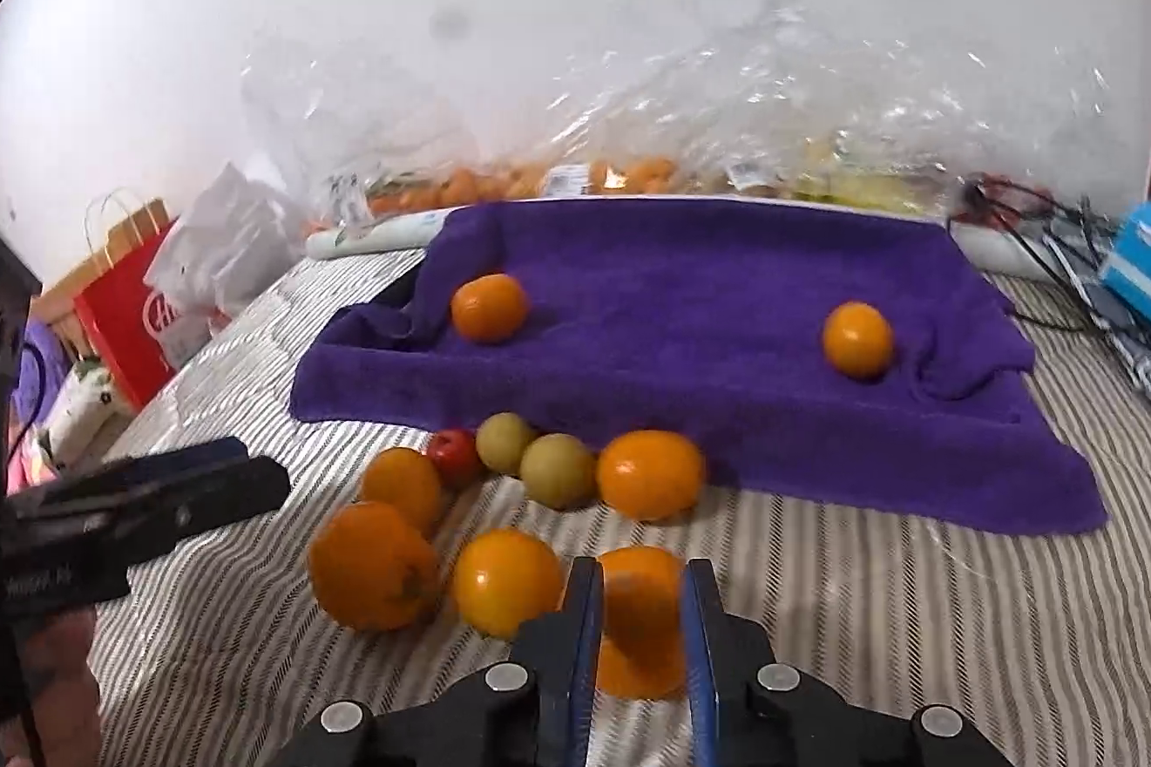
A gripper closing on the round orange seen at x=487, y=307 needs an opening of about 1.7 inches.
Along the camera's viewing axis, the purple towel seen at x=680, y=315 is 11.2 inches out.
